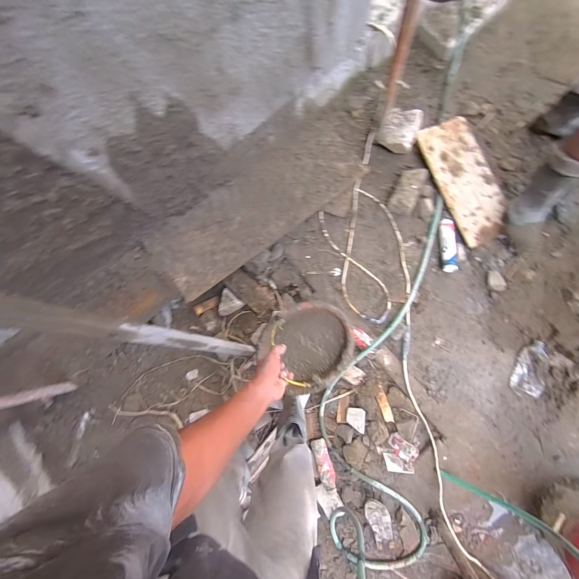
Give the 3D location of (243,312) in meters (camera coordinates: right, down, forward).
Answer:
(-0.223, 0.110, 1.270)

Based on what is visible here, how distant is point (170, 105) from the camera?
81.8 cm

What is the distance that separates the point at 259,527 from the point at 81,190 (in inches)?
40.99

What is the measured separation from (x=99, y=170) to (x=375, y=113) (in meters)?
1.224

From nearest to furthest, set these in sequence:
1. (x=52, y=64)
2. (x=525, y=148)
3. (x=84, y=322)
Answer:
(x=84, y=322) → (x=52, y=64) → (x=525, y=148)

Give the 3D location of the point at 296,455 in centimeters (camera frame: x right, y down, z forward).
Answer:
(1.8, 44.6, 70.7)

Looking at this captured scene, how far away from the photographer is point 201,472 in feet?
1.128

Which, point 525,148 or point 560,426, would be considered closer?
point 560,426

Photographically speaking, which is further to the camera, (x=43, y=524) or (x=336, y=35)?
(x=336, y=35)

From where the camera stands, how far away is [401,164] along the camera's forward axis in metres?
1.275

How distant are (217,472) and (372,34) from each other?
64.10 inches

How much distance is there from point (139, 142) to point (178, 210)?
1.220 feet

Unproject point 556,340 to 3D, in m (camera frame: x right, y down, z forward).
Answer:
(1.029, 0.196, 1.015)

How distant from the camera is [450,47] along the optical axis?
49.57 inches

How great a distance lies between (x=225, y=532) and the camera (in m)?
0.475

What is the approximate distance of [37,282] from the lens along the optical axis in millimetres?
1034

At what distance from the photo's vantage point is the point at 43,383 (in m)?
1.351

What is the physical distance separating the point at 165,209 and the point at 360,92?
1.107 m

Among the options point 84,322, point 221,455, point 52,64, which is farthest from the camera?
point 52,64

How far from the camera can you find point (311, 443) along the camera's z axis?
114.6 cm

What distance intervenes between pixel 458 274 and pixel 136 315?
148.0 cm

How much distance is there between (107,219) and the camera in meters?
0.996

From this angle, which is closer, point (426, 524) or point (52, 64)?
point (52, 64)
